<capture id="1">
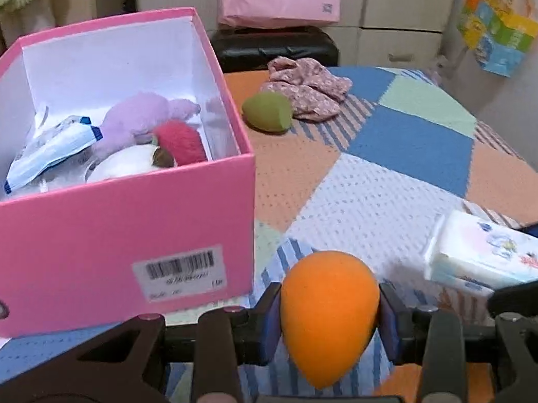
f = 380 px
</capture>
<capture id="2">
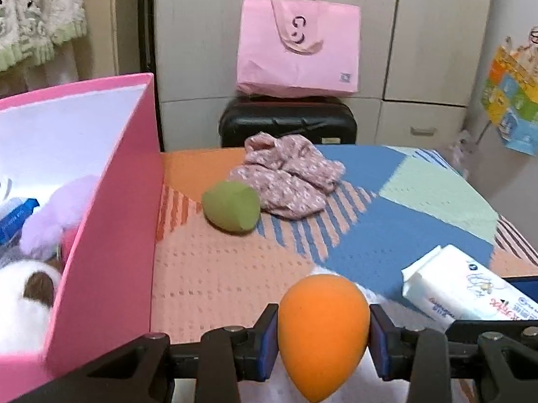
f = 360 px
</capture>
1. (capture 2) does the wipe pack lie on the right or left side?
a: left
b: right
b
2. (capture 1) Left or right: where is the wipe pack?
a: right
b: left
b
